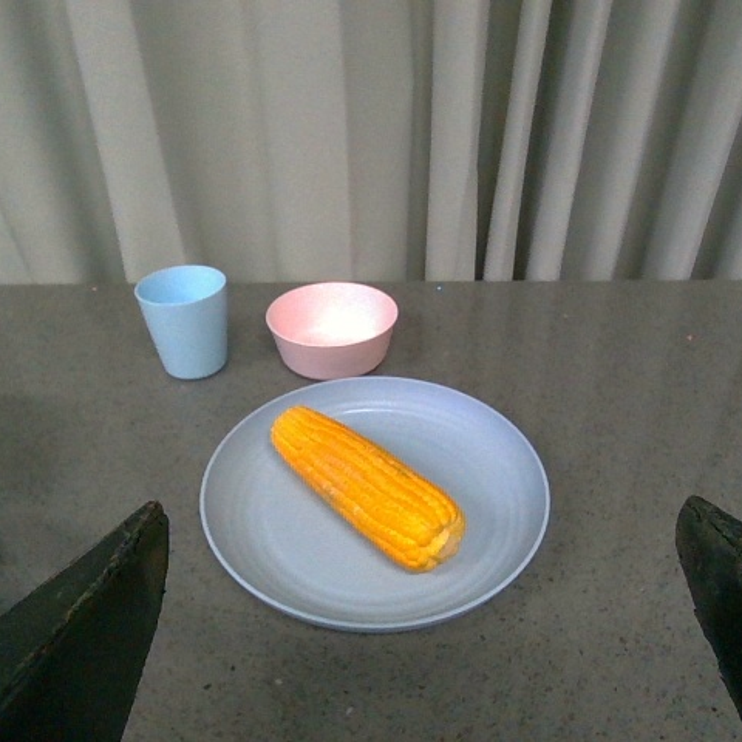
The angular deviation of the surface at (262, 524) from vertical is 77°.
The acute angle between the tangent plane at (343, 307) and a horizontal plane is 59°.
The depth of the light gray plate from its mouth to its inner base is 2 cm.
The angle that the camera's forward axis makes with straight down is 57°.
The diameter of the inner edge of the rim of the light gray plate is 21 cm.
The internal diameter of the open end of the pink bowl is 11 cm.
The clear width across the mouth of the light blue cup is 7 cm.
